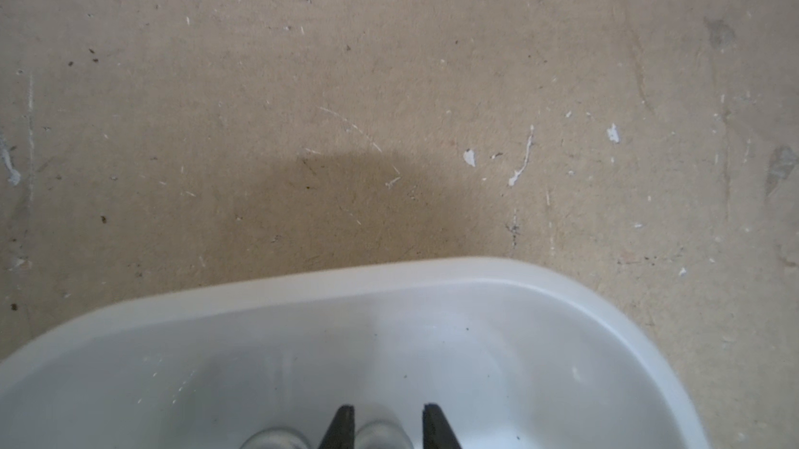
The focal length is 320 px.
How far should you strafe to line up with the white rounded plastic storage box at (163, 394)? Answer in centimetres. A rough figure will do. left by 8 centimetres
